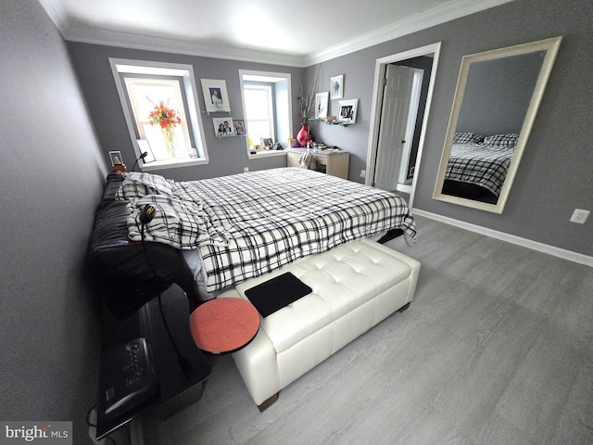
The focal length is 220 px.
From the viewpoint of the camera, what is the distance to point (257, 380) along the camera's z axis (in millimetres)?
1001

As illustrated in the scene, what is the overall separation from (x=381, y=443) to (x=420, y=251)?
181cm

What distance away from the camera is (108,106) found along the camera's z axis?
2961mm

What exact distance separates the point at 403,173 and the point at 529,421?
4056 millimetres

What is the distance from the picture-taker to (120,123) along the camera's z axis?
121 inches

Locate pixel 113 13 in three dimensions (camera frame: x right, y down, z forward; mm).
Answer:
(-1892, -2160, 2297)

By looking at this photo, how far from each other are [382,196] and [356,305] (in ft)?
3.57

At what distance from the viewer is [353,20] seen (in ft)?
8.80

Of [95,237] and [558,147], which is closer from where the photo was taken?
[95,237]

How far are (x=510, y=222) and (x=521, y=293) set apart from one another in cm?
104

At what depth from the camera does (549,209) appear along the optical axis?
219cm

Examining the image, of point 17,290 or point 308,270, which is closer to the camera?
point 17,290

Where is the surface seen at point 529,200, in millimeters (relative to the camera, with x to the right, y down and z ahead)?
(2405, -225, 2293)

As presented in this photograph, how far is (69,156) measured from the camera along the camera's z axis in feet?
4.66

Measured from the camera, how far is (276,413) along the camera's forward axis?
1105 millimetres

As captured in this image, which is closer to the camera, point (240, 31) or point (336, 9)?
point (336, 9)

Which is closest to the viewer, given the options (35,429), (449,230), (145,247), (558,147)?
(35,429)

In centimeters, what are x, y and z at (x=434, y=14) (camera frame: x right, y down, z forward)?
(154, -233, 249)

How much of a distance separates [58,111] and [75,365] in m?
1.66

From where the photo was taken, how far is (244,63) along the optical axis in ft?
12.1

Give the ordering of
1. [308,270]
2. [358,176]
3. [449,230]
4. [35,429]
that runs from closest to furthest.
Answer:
[35,429], [308,270], [449,230], [358,176]

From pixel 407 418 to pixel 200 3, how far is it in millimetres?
3584

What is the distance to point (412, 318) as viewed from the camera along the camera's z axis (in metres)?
1.61
